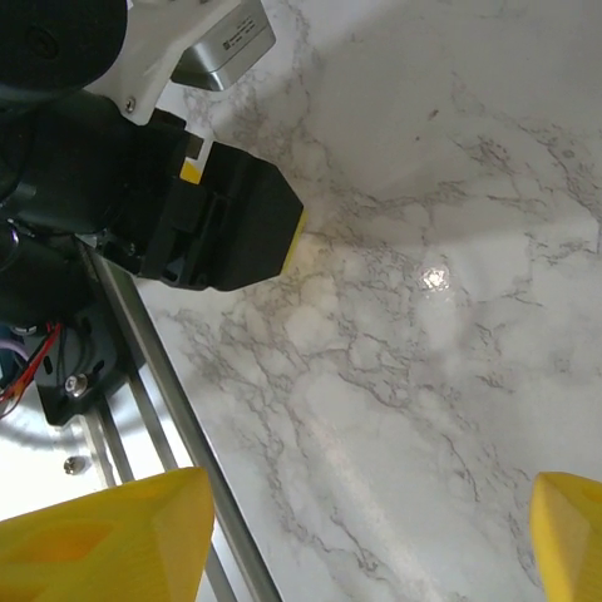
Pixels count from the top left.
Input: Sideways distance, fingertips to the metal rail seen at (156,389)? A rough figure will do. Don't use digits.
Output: thirteen centimetres to the left
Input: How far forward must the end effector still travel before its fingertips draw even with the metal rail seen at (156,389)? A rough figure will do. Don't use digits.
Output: eighteen centimetres
